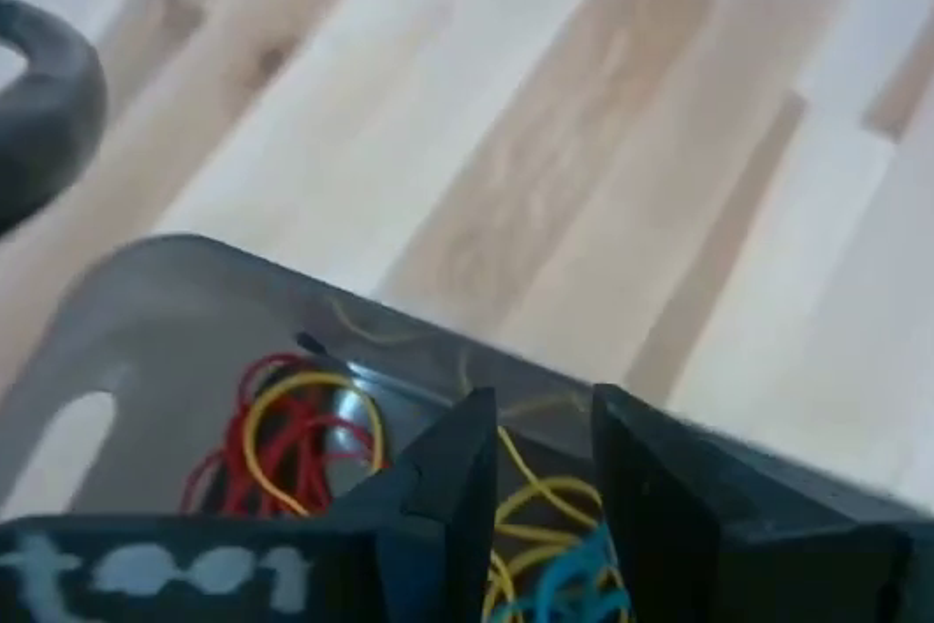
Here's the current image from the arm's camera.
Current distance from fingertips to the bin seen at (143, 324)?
16.8 cm
